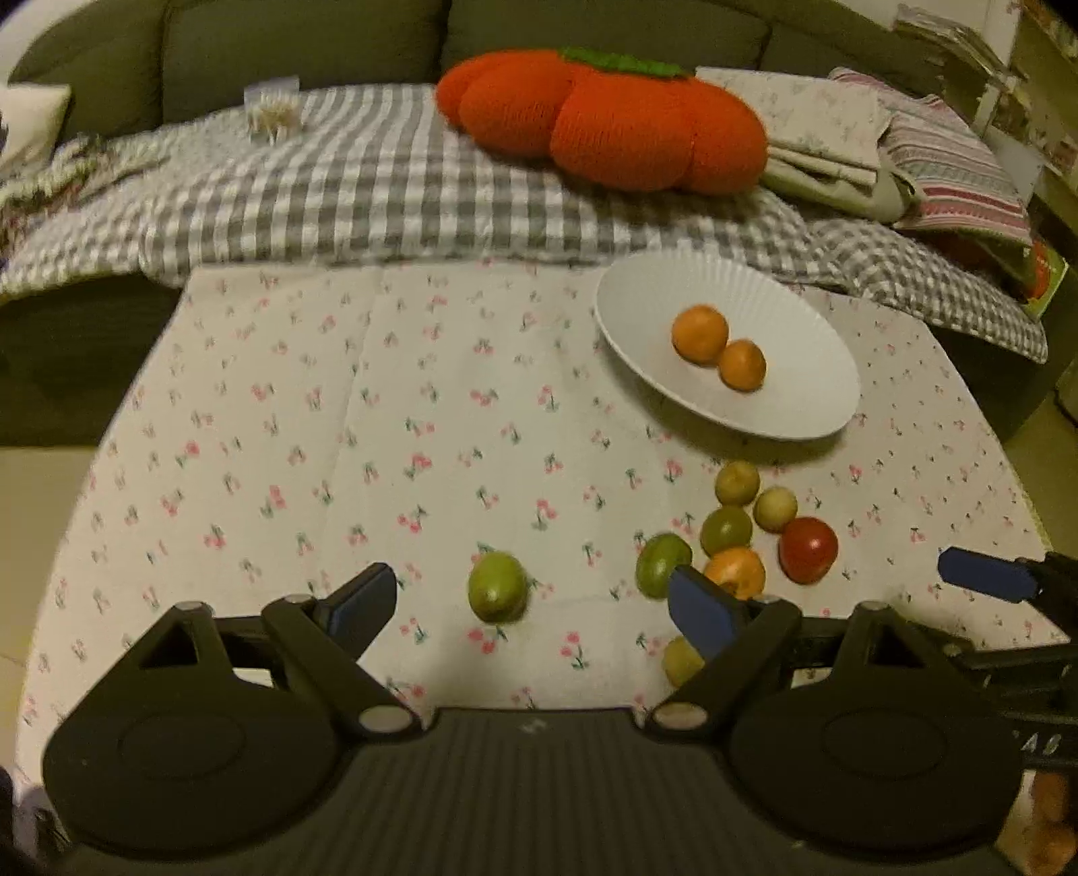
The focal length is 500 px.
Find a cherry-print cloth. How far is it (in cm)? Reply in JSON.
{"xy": [312, 424], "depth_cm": 29.2}
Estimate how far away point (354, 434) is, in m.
0.29
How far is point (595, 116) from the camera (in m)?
0.35
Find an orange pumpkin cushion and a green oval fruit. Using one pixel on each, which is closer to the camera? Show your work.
Orange pumpkin cushion: at (630, 132), depth ≈ 36.0 cm
Green oval fruit: at (664, 552), depth ≈ 23.9 cm
Compare the depths: 23.9 < 36.0
Closer to the camera: green oval fruit
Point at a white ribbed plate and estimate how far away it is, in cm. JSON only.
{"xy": [810, 393], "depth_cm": 33.3}
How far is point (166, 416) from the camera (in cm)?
28.0
